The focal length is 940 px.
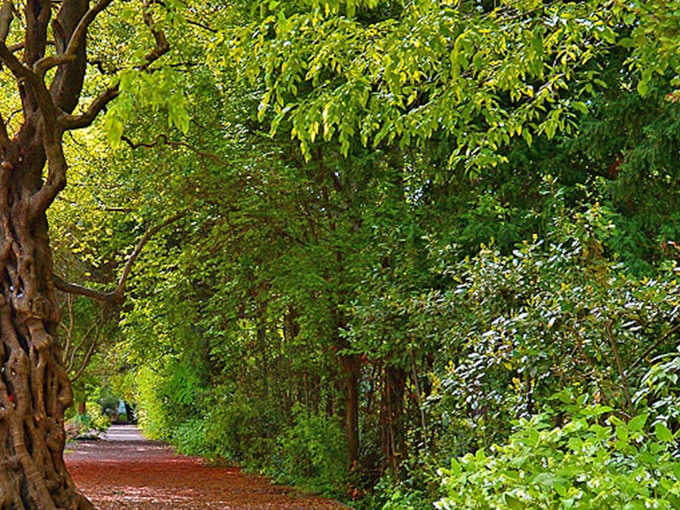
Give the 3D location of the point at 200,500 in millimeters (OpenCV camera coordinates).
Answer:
(-1908, 3368, 12792)

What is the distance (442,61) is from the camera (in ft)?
22.1

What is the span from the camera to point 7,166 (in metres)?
8.81

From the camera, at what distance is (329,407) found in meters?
13.5

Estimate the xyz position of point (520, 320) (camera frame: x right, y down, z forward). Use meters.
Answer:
(1.07, 0.39, 5.69)

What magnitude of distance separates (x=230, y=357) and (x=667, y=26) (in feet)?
39.4

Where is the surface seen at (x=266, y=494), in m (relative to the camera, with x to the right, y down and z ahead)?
(-1.03, 3.35, 13.12)

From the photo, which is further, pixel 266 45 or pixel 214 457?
pixel 214 457

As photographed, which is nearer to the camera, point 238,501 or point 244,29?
point 244,29

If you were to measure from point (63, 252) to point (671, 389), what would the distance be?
12.8 metres

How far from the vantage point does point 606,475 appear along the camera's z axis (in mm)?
3475

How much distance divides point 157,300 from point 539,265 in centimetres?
976

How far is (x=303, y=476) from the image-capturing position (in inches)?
535

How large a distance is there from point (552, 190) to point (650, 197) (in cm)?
256

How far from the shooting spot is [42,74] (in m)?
8.46

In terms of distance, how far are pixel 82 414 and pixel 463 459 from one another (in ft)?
105

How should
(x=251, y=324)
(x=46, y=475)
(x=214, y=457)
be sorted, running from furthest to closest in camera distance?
(x=214, y=457) → (x=251, y=324) → (x=46, y=475)

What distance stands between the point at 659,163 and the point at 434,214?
2.32 metres

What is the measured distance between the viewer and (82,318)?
19.9m

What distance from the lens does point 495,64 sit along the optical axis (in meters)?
6.43

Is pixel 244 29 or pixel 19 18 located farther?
pixel 19 18

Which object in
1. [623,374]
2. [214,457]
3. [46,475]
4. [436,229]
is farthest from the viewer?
[214,457]

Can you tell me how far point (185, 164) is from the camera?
38.0 ft
